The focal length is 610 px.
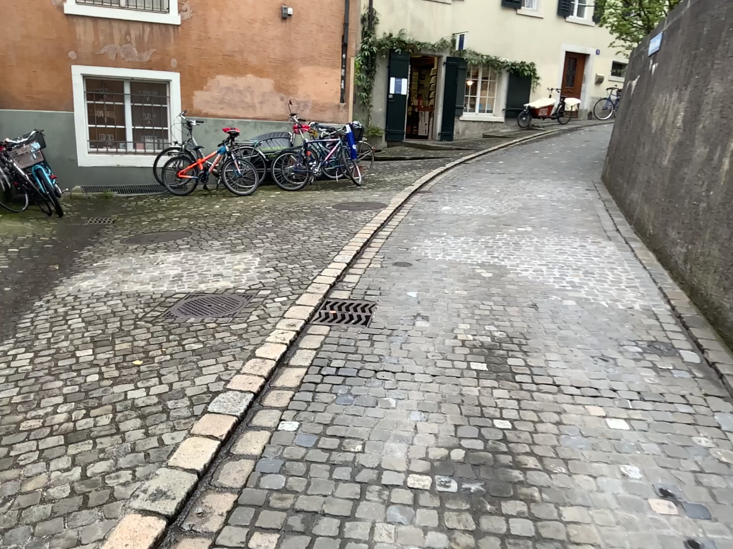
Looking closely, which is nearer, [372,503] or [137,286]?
[372,503]

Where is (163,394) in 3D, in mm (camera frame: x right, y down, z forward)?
(-922, 561, 2840)

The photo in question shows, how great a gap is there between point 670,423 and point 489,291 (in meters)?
1.90

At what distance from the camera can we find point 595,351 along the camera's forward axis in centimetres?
354

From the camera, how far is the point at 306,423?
2680 millimetres

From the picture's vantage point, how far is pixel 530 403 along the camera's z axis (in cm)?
292

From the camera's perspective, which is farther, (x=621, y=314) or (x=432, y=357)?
(x=621, y=314)

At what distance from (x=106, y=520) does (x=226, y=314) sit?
6.59 ft

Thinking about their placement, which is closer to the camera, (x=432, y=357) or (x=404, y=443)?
(x=404, y=443)

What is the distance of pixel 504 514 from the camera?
7.02 feet

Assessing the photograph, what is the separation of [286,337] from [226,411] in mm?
906

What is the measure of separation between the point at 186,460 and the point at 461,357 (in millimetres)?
1662

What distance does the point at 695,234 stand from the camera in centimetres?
455

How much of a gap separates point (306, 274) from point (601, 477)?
2878 millimetres

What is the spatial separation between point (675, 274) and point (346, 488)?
12.4 ft

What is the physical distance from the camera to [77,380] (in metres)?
3.04

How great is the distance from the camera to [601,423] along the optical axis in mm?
2760

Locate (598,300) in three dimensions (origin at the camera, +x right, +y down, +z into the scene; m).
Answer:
(1.73, 0.19, 4.42)

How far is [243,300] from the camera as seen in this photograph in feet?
13.7

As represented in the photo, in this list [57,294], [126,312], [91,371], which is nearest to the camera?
[91,371]

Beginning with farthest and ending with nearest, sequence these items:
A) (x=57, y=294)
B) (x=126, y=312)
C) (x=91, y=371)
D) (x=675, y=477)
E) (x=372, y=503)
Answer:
(x=57, y=294) > (x=126, y=312) > (x=91, y=371) > (x=675, y=477) > (x=372, y=503)

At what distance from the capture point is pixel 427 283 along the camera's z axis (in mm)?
4680

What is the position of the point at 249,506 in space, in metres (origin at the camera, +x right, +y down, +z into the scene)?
(-0.39, 0.81, 2.14)
